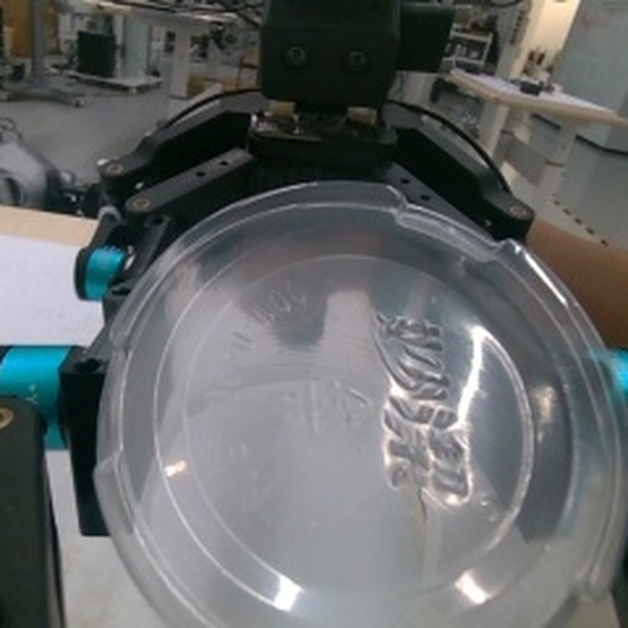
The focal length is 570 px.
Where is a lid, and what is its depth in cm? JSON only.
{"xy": [365, 467], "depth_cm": 7.1}
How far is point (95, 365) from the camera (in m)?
0.076
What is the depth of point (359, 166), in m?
0.187
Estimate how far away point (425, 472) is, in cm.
7.0
